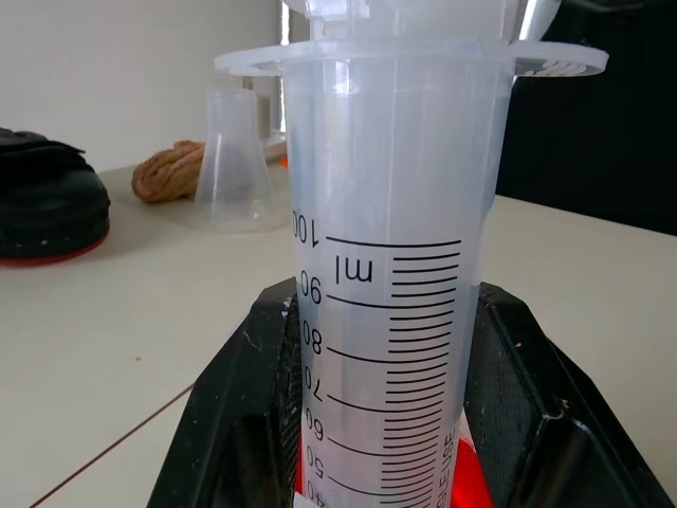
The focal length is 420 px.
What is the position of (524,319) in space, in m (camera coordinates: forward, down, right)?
(0.071, 0.011, 0.031)

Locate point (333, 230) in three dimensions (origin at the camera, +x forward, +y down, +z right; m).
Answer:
(0.070, -0.004, -0.001)

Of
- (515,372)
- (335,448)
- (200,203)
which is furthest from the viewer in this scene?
(200,203)

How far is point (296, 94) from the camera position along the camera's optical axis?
7.0 cm

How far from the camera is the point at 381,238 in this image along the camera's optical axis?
0.067 metres

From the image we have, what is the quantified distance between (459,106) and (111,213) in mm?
432

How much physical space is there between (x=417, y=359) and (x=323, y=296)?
0.020m

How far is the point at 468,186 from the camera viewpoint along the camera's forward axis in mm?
68

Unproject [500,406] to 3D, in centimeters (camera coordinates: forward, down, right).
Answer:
(6.8, 2.5, 2.6)

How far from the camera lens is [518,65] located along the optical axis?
69 millimetres

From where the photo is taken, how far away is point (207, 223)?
401mm

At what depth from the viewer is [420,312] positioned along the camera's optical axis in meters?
0.071

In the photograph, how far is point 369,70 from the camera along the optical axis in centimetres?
6.2

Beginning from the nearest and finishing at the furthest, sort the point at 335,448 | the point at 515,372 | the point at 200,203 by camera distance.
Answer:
the point at 515,372 → the point at 335,448 → the point at 200,203

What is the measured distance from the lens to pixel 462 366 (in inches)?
3.20

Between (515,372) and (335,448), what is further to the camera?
(335,448)

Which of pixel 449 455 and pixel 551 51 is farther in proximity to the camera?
pixel 449 455

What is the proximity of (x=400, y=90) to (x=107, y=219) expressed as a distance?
1.262ft

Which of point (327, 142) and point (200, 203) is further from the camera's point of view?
point (200, 203)

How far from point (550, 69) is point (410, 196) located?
3.5 centimetres

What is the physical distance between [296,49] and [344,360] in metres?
0.054

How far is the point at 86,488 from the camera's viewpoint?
0.558 ft

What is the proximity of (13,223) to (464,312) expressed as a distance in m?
0.346
